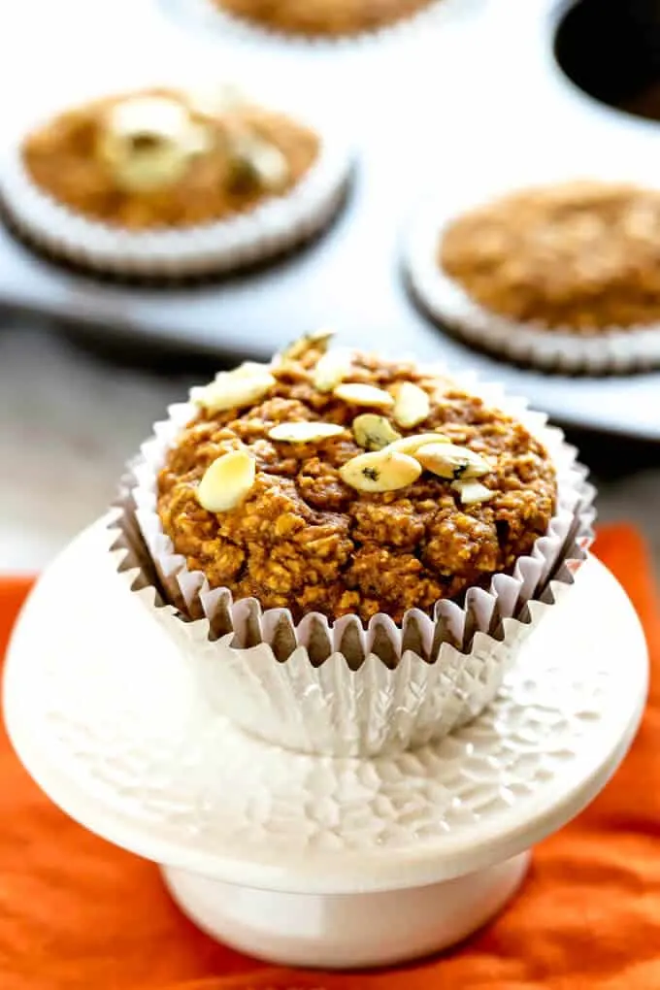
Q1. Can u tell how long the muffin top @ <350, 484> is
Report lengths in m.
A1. around 0.061 m

